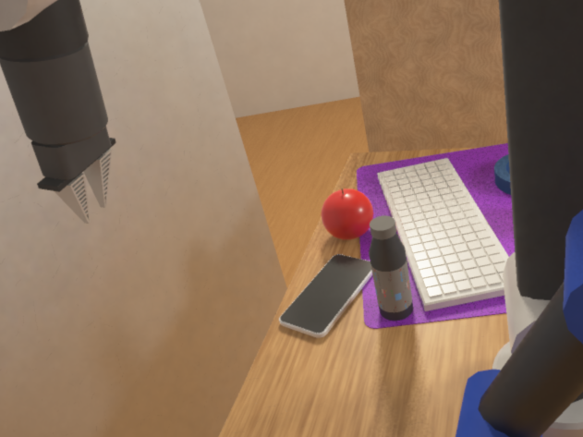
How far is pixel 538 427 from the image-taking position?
35.4 cm

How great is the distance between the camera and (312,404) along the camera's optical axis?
614 millimetres

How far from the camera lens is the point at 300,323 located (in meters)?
0.712

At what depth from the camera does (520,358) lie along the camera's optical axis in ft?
1.129

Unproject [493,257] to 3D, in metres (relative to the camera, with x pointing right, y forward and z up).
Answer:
(0.272, 0.718, -0.052)

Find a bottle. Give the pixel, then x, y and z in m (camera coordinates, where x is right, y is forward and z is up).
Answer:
[390,270], at (0.118, 0.643, -0.062)

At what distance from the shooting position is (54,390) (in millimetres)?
707

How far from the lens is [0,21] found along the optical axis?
39.0cm

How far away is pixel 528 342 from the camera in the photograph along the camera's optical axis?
0.337 metres

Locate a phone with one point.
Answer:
(327,296)

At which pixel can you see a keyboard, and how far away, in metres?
(443, 235), 0.783 metres

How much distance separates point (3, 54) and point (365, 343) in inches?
19.02

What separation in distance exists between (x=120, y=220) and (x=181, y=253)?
0.552ft

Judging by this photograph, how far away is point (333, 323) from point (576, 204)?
384 millimetres

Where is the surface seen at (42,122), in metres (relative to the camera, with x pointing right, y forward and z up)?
(-0.202, 0.456, 0.078)

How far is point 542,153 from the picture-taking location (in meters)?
0.371

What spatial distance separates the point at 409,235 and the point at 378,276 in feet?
0.549
